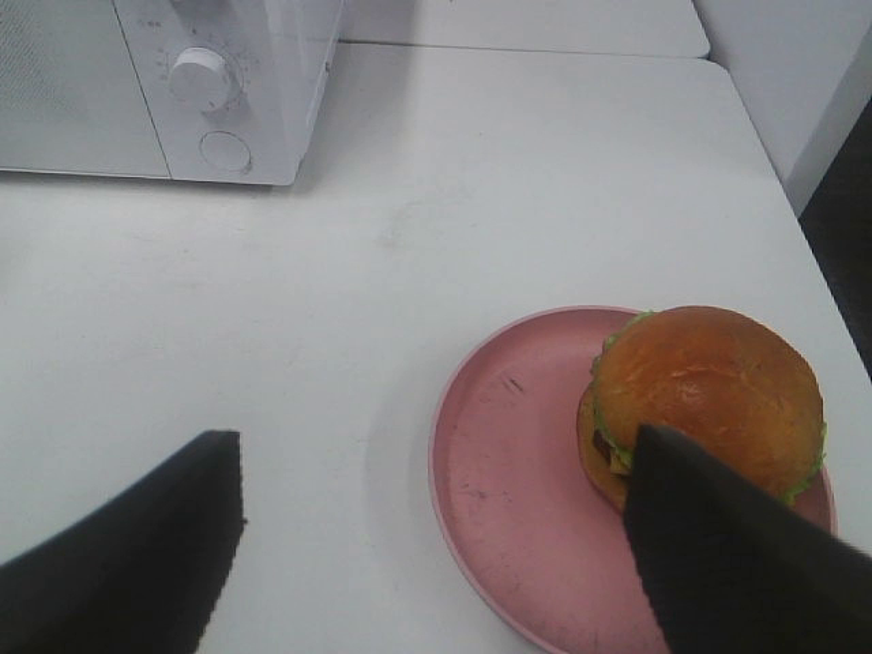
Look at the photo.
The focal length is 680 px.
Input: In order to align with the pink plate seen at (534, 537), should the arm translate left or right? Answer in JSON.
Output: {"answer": "right"}
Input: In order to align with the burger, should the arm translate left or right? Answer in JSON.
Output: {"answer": "right"}
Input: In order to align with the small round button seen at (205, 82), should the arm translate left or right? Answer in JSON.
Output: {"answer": "left"}
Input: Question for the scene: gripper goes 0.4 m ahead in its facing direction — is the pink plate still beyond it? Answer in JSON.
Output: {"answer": false}
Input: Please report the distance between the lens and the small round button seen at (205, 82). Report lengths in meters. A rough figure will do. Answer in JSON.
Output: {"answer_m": 0.44}
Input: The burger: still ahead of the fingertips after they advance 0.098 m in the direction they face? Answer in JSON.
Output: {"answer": true}
